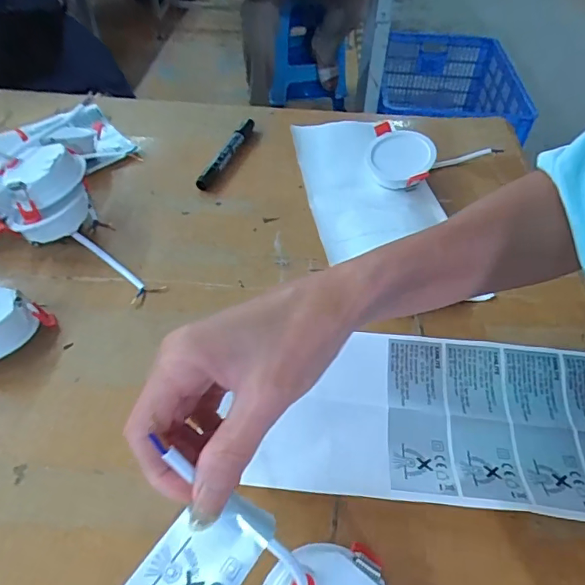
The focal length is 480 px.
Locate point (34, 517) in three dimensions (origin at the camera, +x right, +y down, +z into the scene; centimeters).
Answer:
(-15.3, 13.3, 28.6)

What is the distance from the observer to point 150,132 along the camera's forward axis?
0.60 metres

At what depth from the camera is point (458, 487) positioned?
0.29 metres

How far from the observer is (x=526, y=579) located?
267mm

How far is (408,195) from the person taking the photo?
51.0 centimetres

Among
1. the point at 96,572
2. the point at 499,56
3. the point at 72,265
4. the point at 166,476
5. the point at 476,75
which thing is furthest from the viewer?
the point at 476,75

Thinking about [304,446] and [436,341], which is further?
[436,341]

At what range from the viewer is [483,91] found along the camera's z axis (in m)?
2.13

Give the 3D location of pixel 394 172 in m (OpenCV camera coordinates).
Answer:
(0.107, -0.126, 0.508)

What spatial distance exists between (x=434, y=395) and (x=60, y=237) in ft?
1.15

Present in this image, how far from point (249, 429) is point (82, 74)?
1230 mm

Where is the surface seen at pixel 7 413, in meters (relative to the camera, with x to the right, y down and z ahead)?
(-0.193, 0.082, 0.326)

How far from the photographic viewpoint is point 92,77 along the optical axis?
119.0 centimetres

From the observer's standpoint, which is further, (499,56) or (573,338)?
(499,56)

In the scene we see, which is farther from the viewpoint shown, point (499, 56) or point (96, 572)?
point (499, 56)

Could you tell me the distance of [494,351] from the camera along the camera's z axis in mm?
361

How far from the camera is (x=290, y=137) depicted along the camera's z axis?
0.59 meters

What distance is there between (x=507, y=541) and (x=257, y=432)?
18.1cm

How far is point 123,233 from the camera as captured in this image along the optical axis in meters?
0.46

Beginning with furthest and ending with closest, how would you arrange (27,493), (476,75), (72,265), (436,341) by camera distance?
(476,75) → (72,265) → (436,341) → (27,493)

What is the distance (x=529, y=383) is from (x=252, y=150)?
39.6 centimetres

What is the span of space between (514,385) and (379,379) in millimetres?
97

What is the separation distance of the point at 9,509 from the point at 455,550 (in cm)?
26.3
